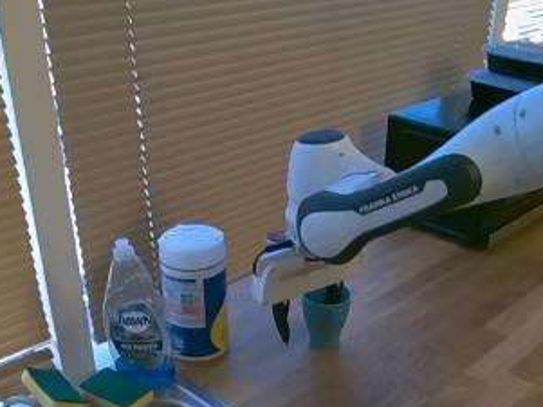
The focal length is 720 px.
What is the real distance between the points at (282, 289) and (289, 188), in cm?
15.6
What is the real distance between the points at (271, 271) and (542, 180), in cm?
40.7
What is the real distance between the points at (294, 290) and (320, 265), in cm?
5.6
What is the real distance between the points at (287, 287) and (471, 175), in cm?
37.5
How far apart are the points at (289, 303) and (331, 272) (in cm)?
8.1
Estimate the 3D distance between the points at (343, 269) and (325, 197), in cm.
25.3
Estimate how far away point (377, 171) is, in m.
0.979
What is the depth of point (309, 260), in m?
1.091
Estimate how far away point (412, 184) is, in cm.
83.6
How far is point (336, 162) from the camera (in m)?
0.988
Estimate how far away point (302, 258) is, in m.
1.089
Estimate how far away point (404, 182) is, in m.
0.840
